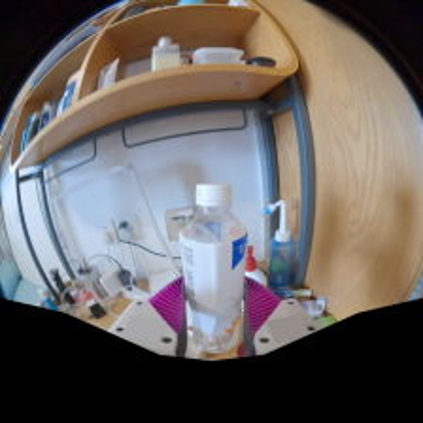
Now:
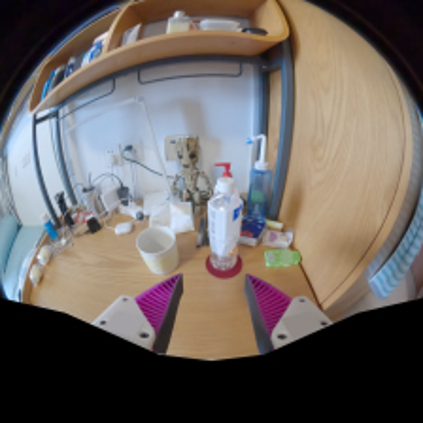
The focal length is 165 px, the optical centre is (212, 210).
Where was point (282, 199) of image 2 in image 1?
[308, 265]
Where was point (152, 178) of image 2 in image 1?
[155, 258]
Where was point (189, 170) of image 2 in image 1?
hidden
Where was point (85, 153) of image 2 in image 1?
[77, 227]
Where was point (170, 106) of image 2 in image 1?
[166, 174]
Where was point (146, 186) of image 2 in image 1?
[149, 266]
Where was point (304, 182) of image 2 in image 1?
[336, 248]
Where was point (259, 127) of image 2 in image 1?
[270, 186]
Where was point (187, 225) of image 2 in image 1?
hidden
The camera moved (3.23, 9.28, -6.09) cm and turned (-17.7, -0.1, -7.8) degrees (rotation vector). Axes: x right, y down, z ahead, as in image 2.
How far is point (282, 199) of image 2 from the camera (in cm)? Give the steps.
In image 1: (308, 265)
Lens distortion: too large to triangulate
Depth ≈ 45.4 cm
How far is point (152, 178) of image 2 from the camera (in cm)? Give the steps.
In image 1: (155, 258)
Lens distortion: too large to triangulate
Depth ≈ 60.4 cm
